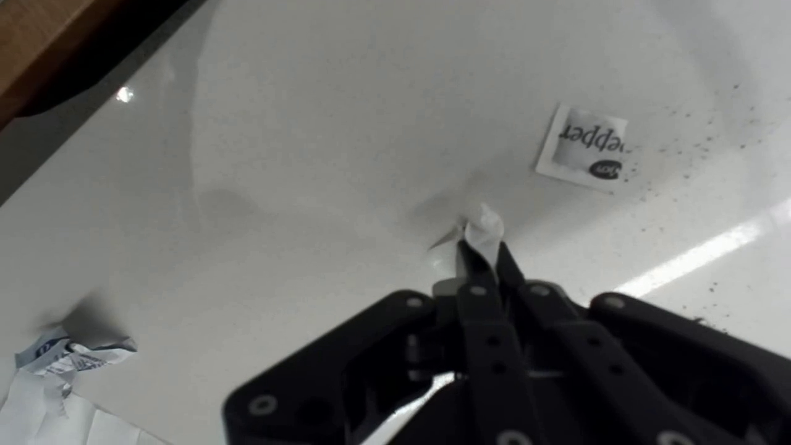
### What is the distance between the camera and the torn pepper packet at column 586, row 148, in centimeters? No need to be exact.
It's about 16 cm away.

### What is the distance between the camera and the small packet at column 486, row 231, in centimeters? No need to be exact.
It's about 17 cm away.

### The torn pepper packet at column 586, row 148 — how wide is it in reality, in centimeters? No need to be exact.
My estimate is 3 cm.

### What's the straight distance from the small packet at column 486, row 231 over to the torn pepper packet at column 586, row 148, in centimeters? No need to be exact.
Somewhere around 5 cm.

